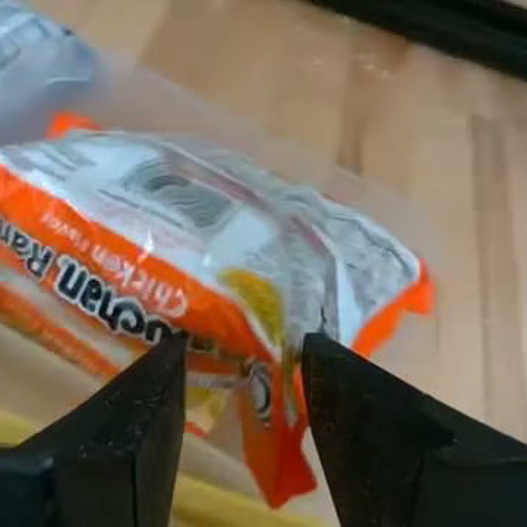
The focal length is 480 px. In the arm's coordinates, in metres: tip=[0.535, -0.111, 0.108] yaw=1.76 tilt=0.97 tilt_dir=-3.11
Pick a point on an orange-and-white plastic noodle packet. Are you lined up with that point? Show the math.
Orange-and-white plastic noodle packet: at (182, 286)
Where the gripper would land if it went straight down: (242, 351)
Offset right in the picture ≈ -0.016 m
Offset up in the picture ≈ 0.013 m
Picture right, in the arm's axes = (cos(yaw), sin(yaw)) = (cos(1.76), sin(1.76)) = (-0.188, 0.982)
Picture up, in the arm's axes = (-sin(yaw), cos(yaw)) = (-0.982, -0.188)
Move = offset right * picture right + offset up * picture up = -0.016 * (-0.188, 0.982) + 0.013 * (-0.982, -0.188) = (-0.010, -0.018) m
Goal = tip + move = (0.535, -0.111) + (-0.010, -0.018) = (0.525, -0.129) m
Length of the move = sqrt((-0.010)^2 + (-0.018)^2) = 0.021 m
Lined up (within 0.02 m)? 0.021 >= 0.02, so no
